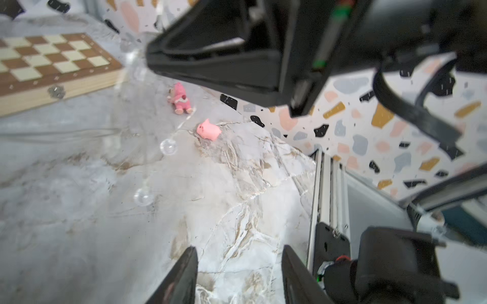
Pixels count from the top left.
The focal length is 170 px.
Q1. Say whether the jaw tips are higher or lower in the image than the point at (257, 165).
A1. The jaw tips are lower in the image.

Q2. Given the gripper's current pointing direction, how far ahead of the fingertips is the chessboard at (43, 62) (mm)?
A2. The chessboard is 242 millimeters ahead.

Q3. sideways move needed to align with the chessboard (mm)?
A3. Just about 310 millimeters left.

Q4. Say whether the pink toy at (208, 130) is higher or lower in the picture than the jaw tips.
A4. The pink toy at (208, 130) is higher in the picture.

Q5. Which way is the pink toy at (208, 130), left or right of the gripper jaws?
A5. Easy: left.

